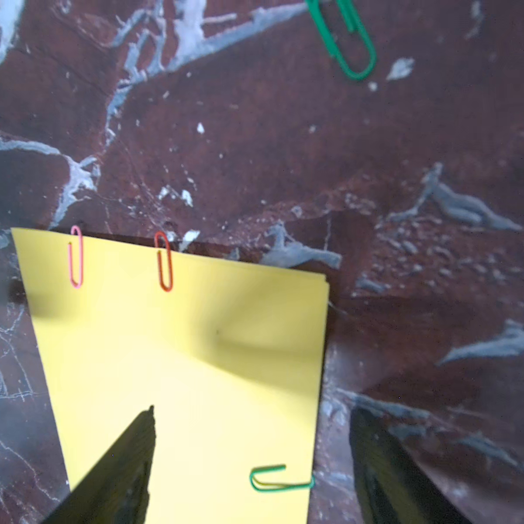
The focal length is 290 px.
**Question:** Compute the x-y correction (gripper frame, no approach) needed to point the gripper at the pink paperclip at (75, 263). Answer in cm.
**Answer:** 8.0 cm left, 2.6 cm up.

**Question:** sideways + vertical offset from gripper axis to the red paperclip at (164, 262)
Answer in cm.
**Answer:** 3.4 cm left, 3.6 cm up.

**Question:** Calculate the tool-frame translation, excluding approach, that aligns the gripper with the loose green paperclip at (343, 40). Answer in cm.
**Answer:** 2.2 cm right, 10.0 cm up.

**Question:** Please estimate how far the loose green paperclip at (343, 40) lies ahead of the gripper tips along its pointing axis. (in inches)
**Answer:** 1.0 in.

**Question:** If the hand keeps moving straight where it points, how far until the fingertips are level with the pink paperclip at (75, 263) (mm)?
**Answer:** 55 mm.

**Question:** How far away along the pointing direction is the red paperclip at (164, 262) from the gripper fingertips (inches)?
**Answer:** 1.5 in.

